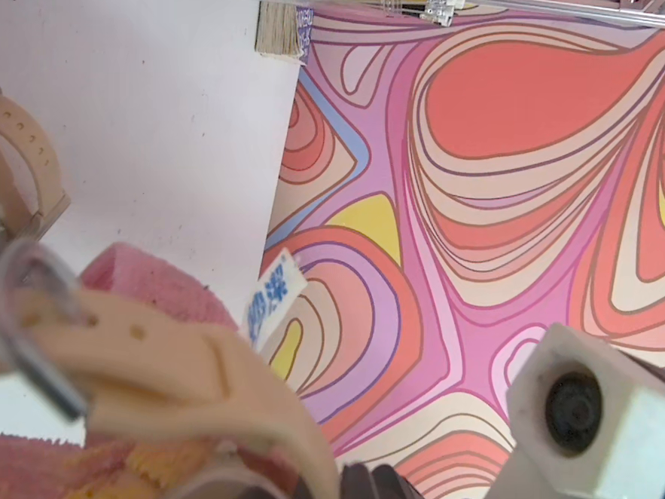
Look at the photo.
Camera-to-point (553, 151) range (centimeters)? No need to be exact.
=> 67 cm
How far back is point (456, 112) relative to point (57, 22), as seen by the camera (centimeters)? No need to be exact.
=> 45 cm
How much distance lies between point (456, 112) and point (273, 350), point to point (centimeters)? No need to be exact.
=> 40 cm
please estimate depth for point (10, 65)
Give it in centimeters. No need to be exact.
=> 21 cm
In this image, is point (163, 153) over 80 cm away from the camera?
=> no
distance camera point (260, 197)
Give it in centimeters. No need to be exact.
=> 61 cm
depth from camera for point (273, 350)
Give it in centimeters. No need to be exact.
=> 71 cm
